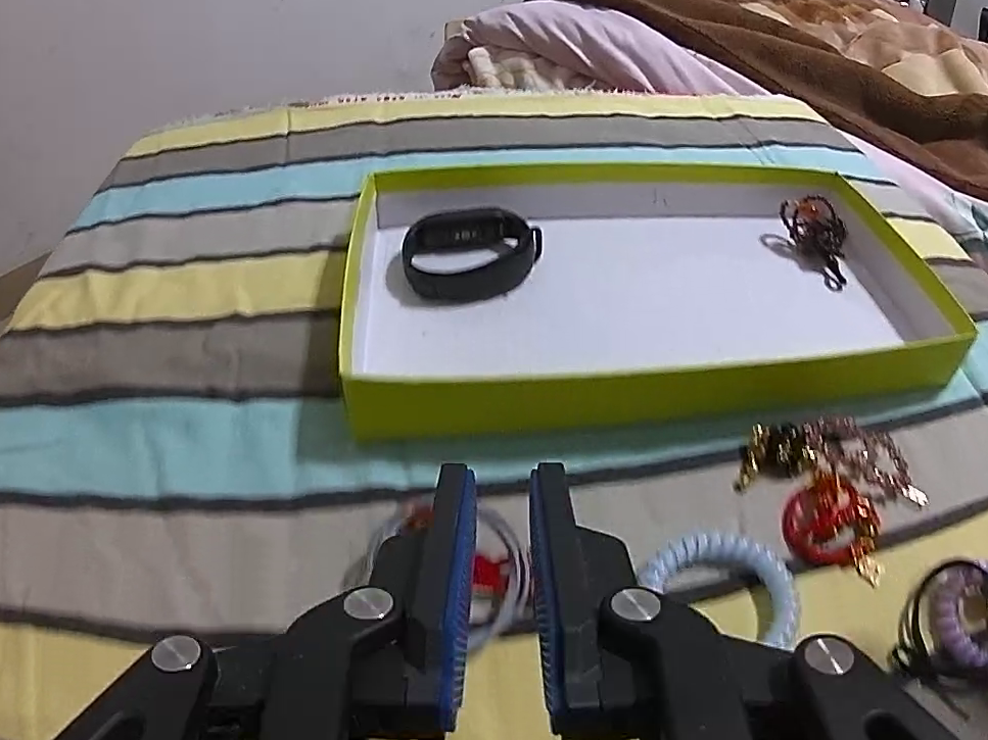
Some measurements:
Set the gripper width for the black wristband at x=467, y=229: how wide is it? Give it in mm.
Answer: 69
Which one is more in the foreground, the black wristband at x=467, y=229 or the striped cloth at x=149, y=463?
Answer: striped cloth
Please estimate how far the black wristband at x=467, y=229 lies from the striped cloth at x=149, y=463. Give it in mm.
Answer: 183
